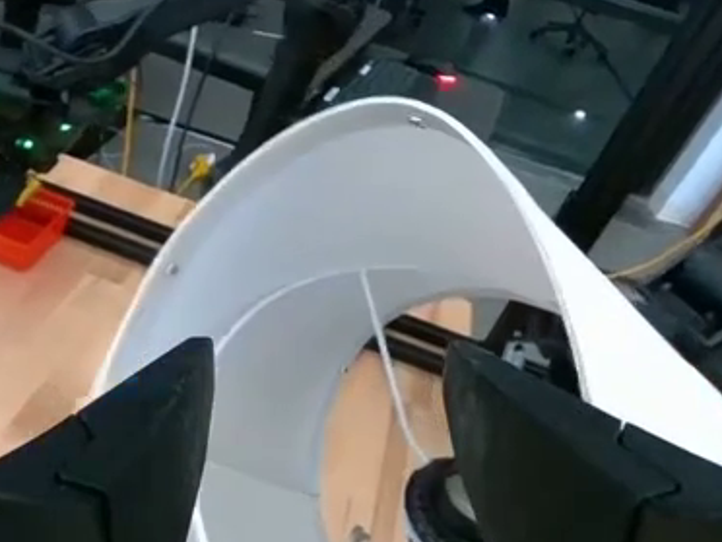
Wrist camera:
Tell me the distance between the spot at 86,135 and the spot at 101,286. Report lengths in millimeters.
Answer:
255 millimeters
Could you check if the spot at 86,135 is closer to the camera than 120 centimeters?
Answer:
Yes
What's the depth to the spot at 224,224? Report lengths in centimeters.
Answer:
25.9 centimeters
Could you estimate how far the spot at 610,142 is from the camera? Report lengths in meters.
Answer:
0.664 meters
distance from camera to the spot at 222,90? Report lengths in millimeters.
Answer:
1334 millimeters
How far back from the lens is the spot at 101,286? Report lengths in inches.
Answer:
30.4 inches
